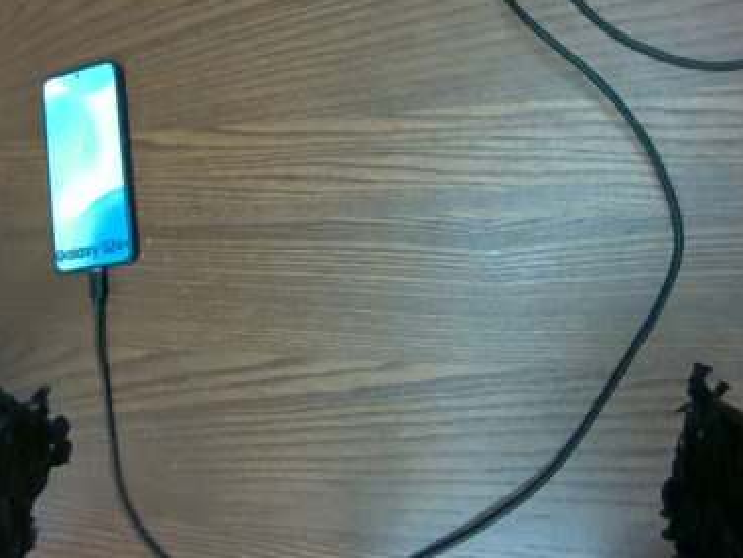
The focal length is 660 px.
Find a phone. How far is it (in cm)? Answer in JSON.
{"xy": [84, 110], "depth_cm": 51.6}
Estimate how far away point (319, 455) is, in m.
0.44
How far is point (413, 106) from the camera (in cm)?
43.7
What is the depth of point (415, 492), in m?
0.41
